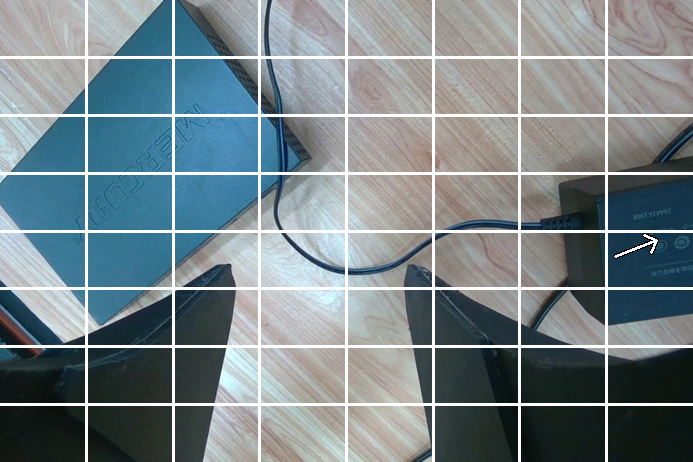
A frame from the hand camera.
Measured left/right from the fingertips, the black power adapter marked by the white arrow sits thirteen centimetres to the right.
